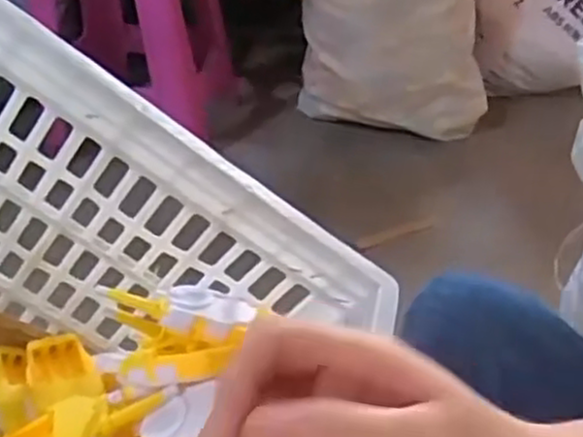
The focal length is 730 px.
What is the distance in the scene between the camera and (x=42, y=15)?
61.71 inches

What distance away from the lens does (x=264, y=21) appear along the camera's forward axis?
5.697 feet

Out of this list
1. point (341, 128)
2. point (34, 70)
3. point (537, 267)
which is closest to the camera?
point (34, 70)

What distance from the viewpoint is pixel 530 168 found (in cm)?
147.0

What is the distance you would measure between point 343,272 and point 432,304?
0.705 feet

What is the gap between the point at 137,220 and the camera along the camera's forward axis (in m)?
0.711

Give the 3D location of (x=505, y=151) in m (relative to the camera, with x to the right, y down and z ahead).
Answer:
(0.454, -0.142, 1.517)

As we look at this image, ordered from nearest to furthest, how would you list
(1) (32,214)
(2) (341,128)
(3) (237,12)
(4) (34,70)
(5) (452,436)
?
(5) (452,436)
(4) (34,70)
(1) (32,214)
(2) (341,128)
(3) (237,12)

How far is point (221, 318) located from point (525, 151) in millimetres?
1021

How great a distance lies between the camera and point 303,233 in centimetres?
68.1

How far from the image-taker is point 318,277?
70.2 centimetres

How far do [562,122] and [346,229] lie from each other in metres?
0.542

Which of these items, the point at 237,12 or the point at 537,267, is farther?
the point at 237,12

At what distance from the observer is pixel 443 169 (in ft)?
4.960

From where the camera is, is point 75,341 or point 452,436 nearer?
point 452,436

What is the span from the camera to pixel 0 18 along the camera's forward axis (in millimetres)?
618

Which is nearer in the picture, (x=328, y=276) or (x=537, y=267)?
(x=328, y=276)

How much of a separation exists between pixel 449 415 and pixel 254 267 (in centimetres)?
48.1

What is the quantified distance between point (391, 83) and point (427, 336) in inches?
41.46

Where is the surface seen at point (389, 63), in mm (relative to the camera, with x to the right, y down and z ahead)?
(193, -303, 1405)

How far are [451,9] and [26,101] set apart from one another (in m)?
0.892

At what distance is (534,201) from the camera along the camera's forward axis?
4.599 feet

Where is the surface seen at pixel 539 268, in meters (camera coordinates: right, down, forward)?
(0.445, 0.089, 1.291)
